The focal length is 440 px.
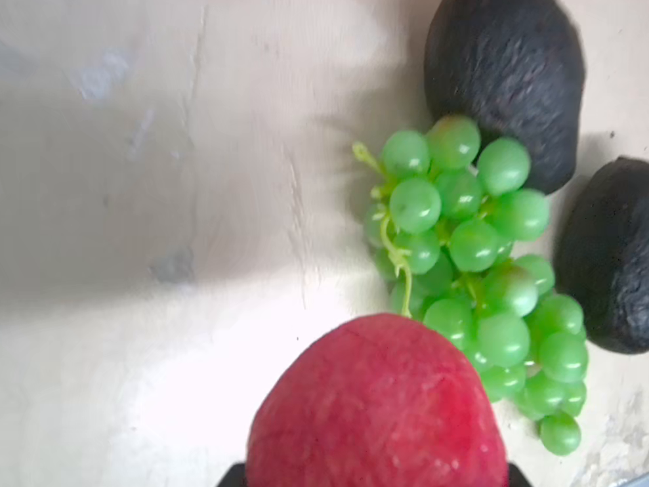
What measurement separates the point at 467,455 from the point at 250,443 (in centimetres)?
4.1

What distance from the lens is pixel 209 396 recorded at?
189 millimetres

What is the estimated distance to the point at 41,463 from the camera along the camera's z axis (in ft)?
0.575

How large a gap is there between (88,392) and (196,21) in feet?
0.446

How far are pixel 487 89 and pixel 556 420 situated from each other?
160 millimetres

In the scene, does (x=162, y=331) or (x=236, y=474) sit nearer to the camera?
(x=236, y=474)

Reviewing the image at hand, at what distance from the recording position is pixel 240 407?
0.193 meters

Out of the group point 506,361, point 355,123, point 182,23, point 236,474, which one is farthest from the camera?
point 355,123

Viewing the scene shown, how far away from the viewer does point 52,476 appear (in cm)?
17.7

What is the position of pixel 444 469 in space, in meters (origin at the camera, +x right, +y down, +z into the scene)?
(0.021, 0.037, 0.075)

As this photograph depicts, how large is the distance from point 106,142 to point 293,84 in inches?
2.84

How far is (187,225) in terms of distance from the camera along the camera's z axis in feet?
0.587

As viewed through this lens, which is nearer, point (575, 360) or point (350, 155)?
point (575, 360)

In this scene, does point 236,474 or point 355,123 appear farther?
point 355,123

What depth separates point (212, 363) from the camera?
0.188m

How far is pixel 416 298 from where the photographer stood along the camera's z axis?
180mm

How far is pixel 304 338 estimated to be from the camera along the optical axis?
0.647 ft

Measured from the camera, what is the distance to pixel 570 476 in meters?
0.253

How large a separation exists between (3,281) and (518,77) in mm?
191

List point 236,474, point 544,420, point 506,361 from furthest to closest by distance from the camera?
point 544,420 → point 506,361 → point 236,474

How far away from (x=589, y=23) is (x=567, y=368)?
0.173 meters

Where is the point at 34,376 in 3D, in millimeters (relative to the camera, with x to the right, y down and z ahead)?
(-102, 45, 171)

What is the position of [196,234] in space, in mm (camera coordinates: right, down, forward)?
(-49, -3, 180)
